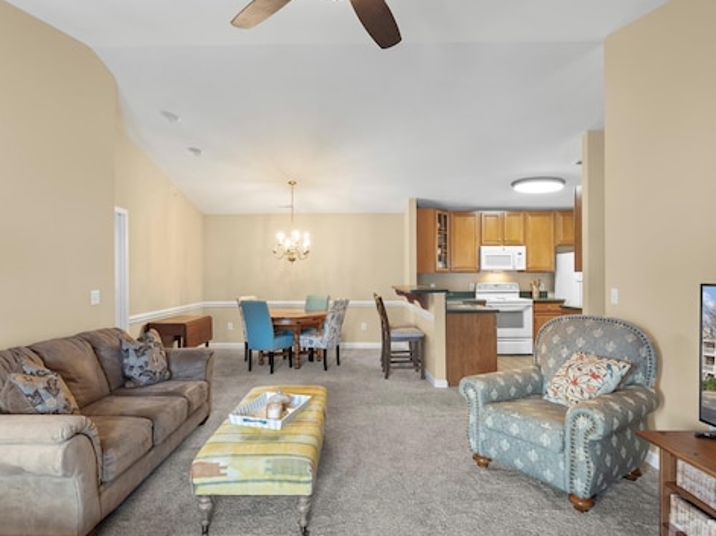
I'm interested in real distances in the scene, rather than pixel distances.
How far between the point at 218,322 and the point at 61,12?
5.05 metres

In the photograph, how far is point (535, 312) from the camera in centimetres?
623

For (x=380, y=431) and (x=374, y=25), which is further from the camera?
(x=380, y=431)

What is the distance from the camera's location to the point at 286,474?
6.11ft

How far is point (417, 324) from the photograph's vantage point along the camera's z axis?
5547 millimetres

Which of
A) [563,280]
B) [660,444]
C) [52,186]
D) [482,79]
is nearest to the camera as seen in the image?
[660,444]

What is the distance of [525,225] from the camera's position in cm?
671

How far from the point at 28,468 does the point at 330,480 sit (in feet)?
5.07

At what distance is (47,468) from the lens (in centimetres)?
168

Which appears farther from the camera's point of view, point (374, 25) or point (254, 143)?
point (254, 143)

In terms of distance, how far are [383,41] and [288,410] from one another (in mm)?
2122

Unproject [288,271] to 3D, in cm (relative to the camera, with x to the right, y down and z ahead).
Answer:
(-125, 6, 704)

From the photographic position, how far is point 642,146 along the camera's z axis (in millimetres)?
2803

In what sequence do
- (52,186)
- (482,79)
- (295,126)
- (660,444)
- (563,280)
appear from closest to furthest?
(660,444) → (52,186) → (482,79) → (295,126) → (563,280)

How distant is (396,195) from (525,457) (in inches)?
174

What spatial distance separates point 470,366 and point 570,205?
3634mm

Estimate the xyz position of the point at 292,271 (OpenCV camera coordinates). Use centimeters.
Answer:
(-117, 6, 705)

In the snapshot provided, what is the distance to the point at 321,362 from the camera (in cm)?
583

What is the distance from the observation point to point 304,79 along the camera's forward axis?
139 inches

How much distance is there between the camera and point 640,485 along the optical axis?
8.05 feet

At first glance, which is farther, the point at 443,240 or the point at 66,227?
the point at 443,240

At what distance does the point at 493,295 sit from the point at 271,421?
5165mm

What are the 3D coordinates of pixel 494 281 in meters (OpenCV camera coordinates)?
(2.30, 0.24, 6.94)
